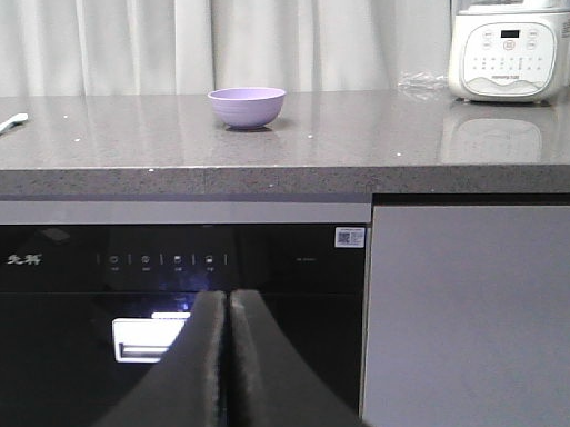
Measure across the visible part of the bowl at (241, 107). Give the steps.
Actual size ≈ 11.7 cm
Endpoints: (212, 107), (281, 107)
Size in the image = 281 - 212 = 69 px
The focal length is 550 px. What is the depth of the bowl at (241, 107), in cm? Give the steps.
Distance from the camera = focal length * actual size / size in the image = 550 * 11.7 / 69 = 93.3 cm
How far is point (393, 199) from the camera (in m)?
0.733
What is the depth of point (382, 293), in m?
0.784
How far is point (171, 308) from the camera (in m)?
0.817
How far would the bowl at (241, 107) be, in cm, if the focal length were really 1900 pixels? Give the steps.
Distance from the camera = focal length * actual size / size in the image = 1900 * 11.7 / 69 = 322.2 cm
